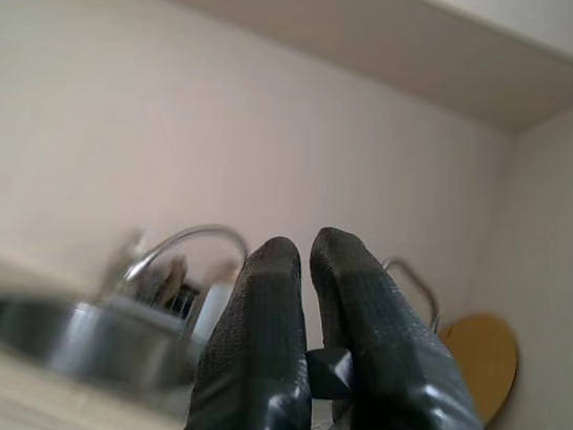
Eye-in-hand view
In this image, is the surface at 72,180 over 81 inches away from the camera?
nope
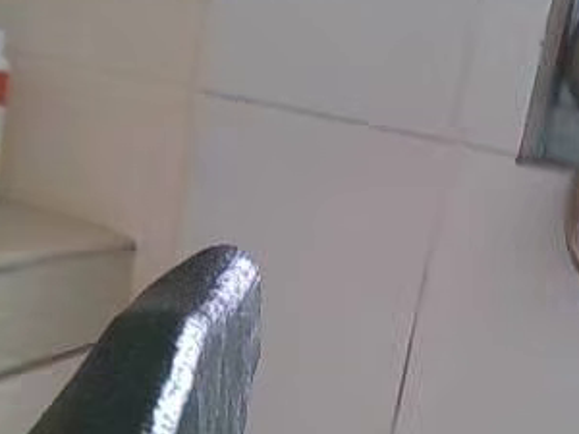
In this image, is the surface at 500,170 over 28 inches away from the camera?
nope
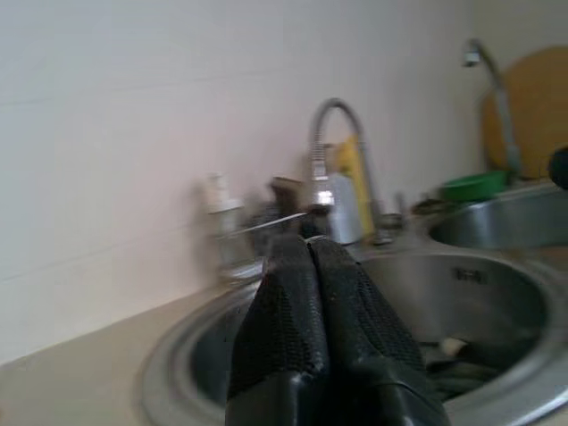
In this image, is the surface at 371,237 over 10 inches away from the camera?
yep
